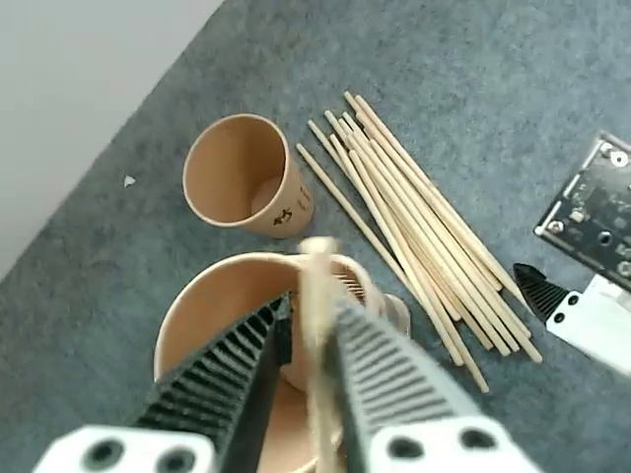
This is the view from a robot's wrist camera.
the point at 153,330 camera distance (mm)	378
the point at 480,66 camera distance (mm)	338
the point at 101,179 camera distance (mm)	432
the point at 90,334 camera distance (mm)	398
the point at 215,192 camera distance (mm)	303
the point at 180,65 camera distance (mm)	432
